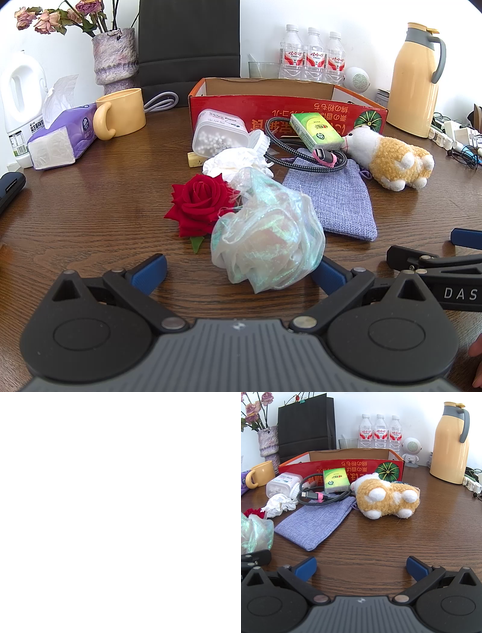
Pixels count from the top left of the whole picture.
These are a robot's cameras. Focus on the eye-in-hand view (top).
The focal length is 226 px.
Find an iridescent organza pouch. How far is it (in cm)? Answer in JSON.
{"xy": [268, 235], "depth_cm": 10.3}
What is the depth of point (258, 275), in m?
0.11
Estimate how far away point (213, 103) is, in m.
0.29
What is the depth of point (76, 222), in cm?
18.7
